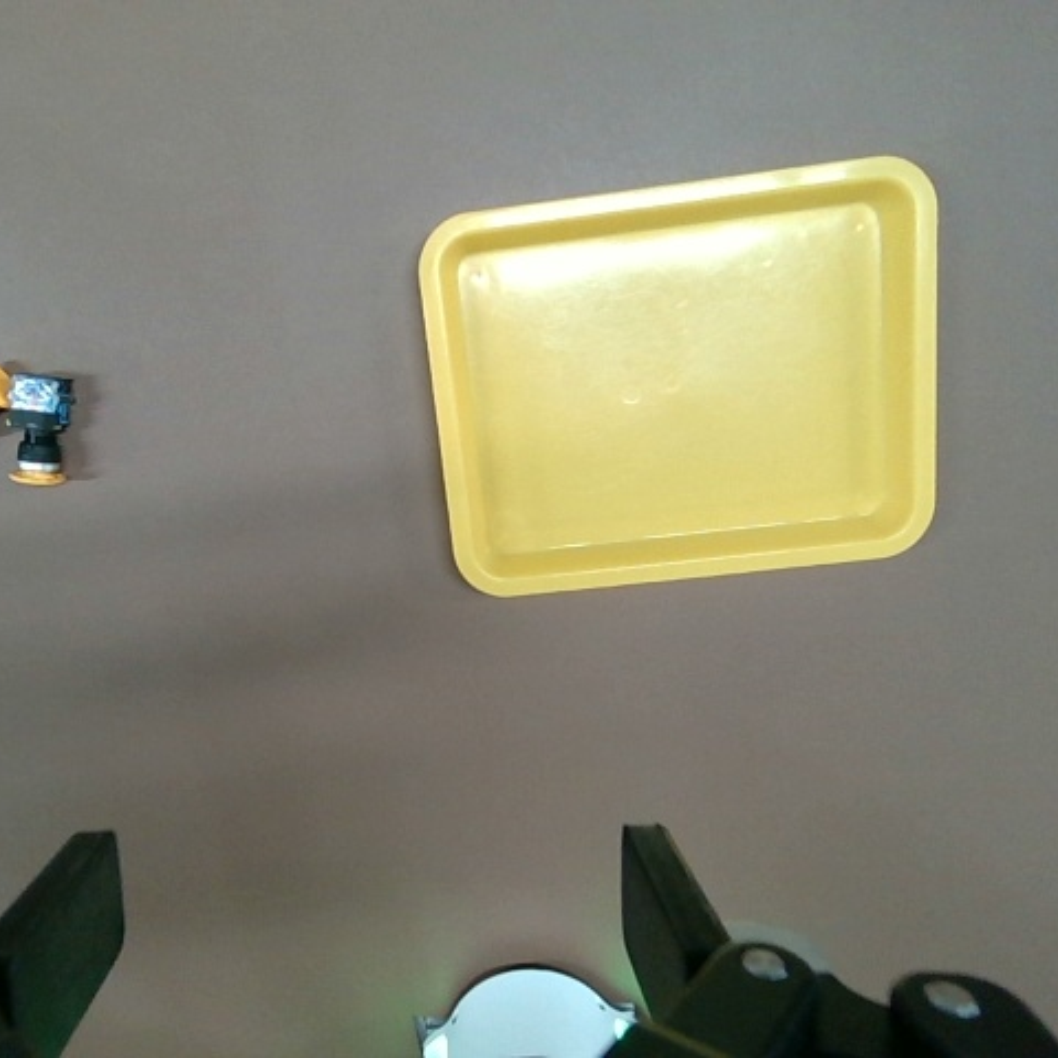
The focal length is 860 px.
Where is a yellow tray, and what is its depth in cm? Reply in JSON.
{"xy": [684, 375], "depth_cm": 59.4}
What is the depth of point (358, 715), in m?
0.673
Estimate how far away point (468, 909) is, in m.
0.708
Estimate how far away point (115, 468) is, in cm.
63.8
